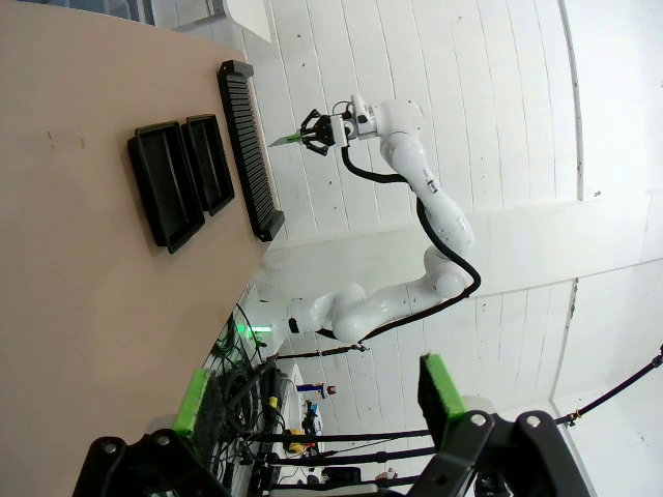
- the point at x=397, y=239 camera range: 2.159m
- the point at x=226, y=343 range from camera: 1.008m
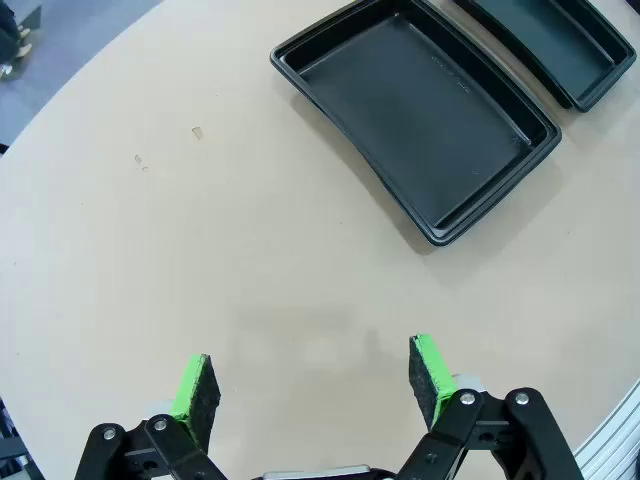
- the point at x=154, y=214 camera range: 0.269m
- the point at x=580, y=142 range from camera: 0.245m
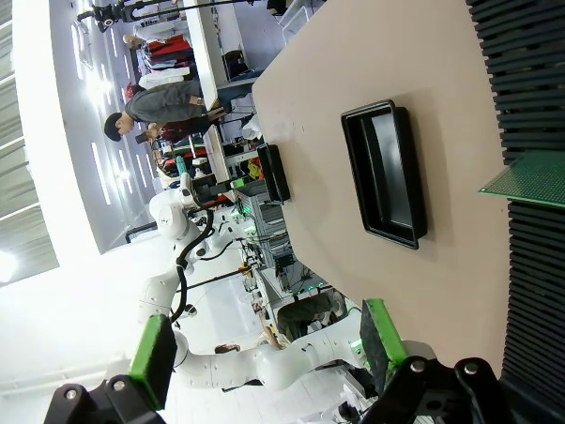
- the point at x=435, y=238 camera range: 0.407m
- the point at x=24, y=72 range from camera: 3.072m
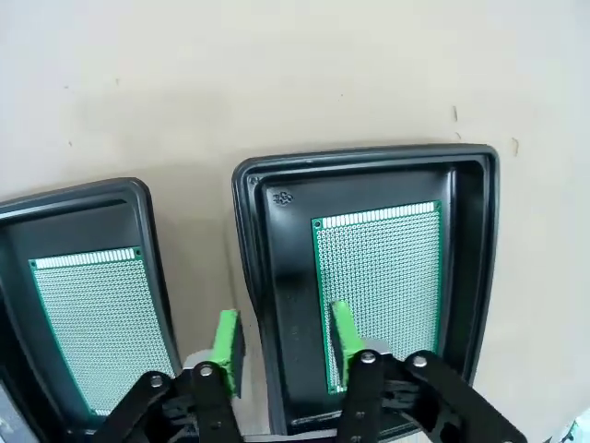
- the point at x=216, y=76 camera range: 0.152m
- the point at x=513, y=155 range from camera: 0.190m
